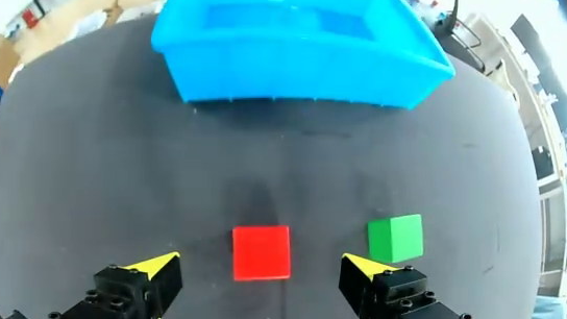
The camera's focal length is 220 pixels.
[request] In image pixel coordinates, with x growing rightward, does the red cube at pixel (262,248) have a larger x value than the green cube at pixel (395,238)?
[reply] no
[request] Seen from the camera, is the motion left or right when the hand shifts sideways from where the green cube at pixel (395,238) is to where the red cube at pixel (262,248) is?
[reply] left
